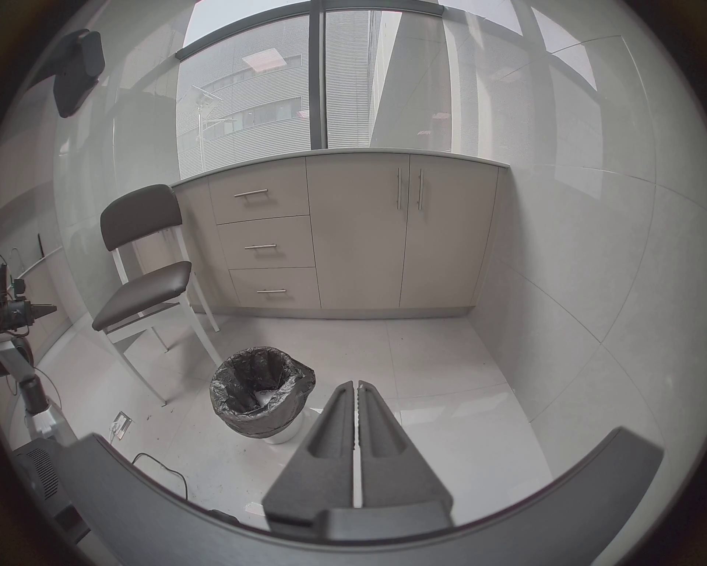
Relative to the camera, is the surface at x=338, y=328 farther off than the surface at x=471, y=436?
Yep.
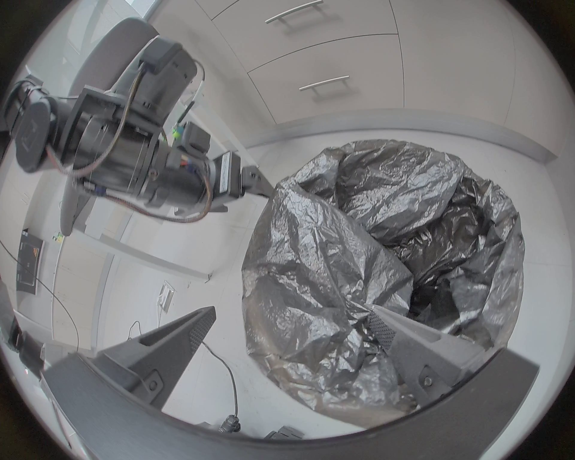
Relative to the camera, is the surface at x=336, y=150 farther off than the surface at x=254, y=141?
Nope.
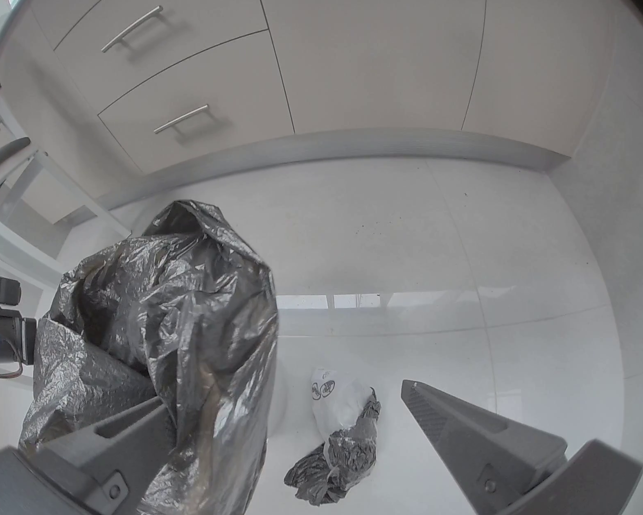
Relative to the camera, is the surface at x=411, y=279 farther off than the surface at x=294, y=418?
Yep.
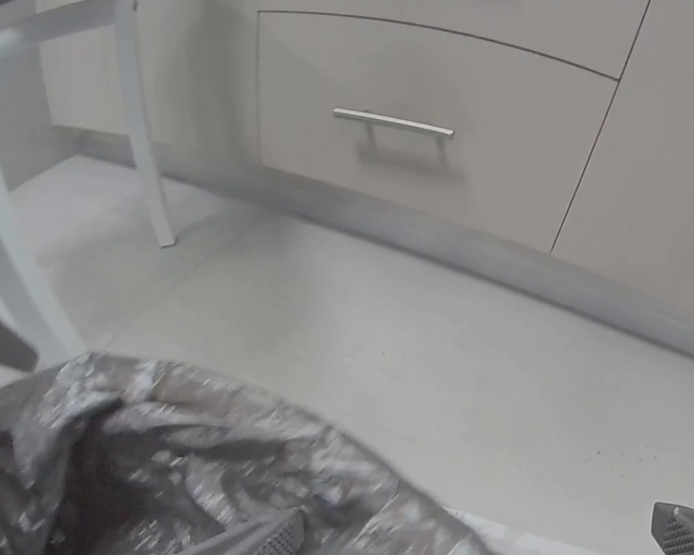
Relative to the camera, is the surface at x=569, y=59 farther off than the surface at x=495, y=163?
Nope.
